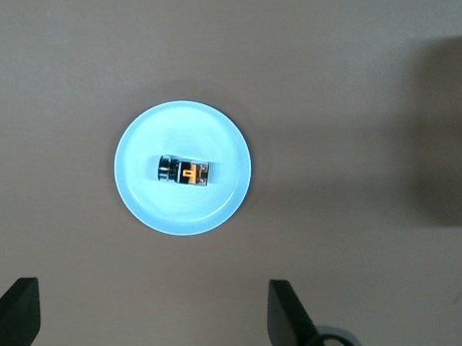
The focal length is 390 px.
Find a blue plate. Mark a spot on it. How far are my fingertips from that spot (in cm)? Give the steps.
Where the fingertips would meet: pixel (153, 301), depth ≈ 16.4 cm
Blue plate: pixel (155, 201), depth ≈ 55.4 cm
Forward = object depth - fingertip depth = 55.4 - 16.4 = 39.0 cm
Right of the fingertips ≈ -2.2 cm
Down from the fingertips ≈ 0.4 cm
Distance = sqrt(forward^2 + right^2 + down^2) = sqrt(39.0^2 + (-2.2)^2 + 0.4^2) = 39.1 cm
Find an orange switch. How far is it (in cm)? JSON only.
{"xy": [185, 171], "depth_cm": 51.1}
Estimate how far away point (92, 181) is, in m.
0.56
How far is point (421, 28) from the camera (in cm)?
50.0
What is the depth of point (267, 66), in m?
0.52
